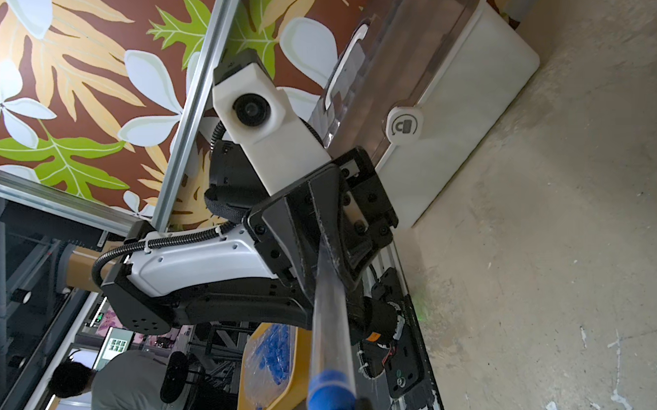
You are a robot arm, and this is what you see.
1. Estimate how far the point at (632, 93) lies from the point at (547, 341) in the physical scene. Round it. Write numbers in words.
Twenty-five centimetres
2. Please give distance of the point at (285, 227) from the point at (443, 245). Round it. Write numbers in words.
Thirty-six centimetres
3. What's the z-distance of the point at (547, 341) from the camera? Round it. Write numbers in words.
Thirty-one centimetres
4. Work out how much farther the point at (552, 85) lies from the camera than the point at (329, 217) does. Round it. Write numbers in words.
Twenty-three centimetres
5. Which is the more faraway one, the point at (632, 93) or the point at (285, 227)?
The point at (632, 93)
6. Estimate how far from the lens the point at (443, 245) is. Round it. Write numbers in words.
Fifty centimetres
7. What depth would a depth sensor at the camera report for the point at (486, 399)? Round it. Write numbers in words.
Thirty-five centimetres
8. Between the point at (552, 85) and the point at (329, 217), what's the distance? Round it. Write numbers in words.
Forty centimetres
